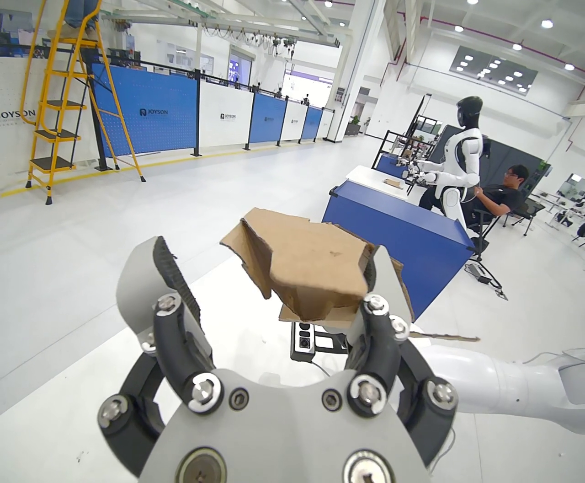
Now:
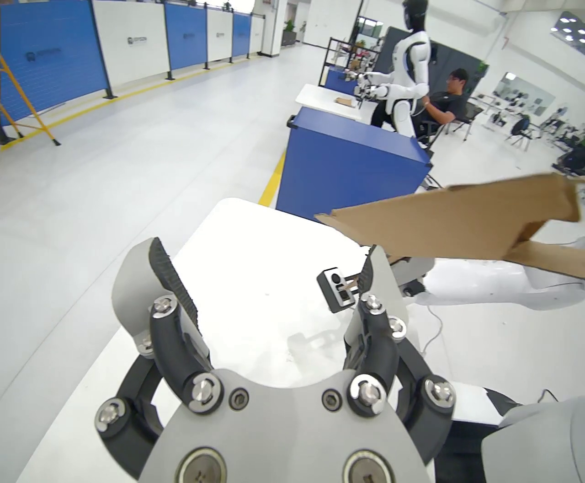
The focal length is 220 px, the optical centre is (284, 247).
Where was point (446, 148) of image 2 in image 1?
[503, 240]
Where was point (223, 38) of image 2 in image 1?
[296, 124]
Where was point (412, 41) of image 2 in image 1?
[464, 136]
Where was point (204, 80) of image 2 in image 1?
[274, 154]
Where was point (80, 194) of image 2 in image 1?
[146, 222]
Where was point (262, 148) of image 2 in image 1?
[309, 213]
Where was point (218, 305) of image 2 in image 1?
[212, 340]
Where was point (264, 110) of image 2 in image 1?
[318, 182]
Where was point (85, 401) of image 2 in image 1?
[57, 391]
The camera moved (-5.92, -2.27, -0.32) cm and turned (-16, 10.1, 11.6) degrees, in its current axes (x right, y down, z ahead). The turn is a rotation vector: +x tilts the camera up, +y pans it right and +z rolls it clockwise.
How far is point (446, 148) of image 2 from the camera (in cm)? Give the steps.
In image 1: (503, 240)
Lens distortion: too large to triangulate
Depth by eye ≈ 388.6 cm
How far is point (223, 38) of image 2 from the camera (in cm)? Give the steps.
In image 1: (296, 124)
Lens distortion: too large to triangulate
Depth by eye ≈ 453.8 cm
